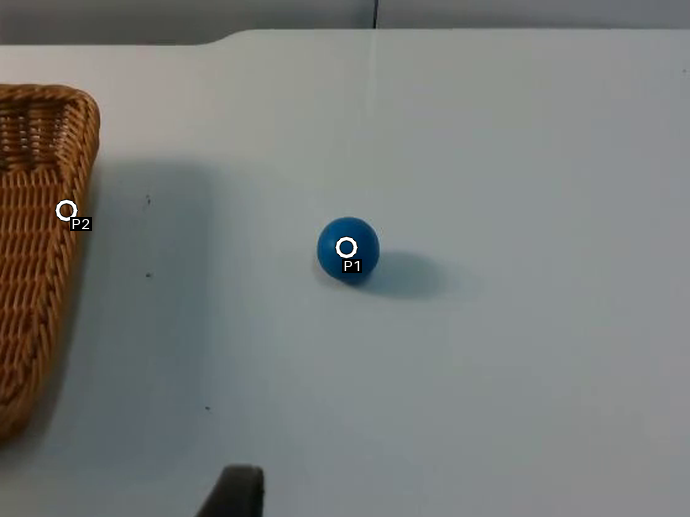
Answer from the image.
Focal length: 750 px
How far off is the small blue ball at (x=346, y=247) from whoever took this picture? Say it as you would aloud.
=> forty-nine centimetres
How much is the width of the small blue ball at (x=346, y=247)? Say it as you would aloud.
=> four centimetres
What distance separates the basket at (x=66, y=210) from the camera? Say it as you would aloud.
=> forty-nine centimetres
